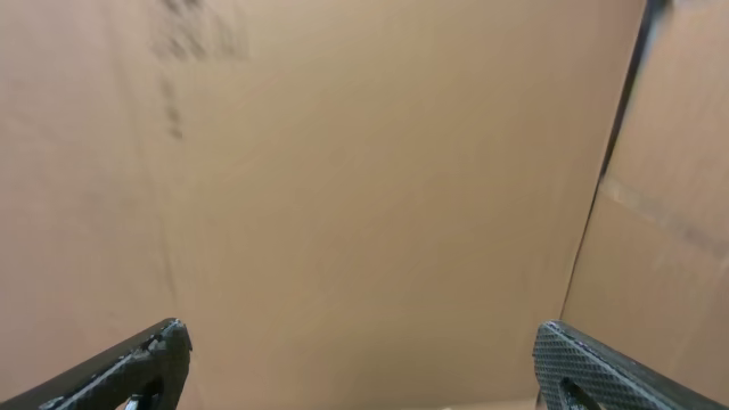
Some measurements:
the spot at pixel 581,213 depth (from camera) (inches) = 23.4
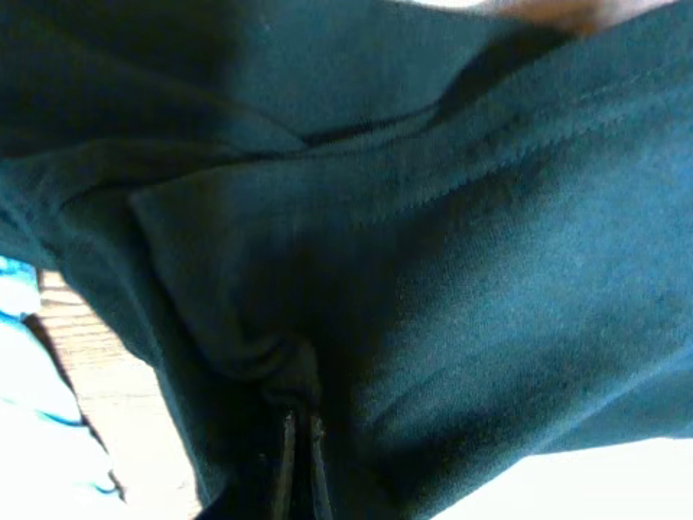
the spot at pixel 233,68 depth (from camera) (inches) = 5.0
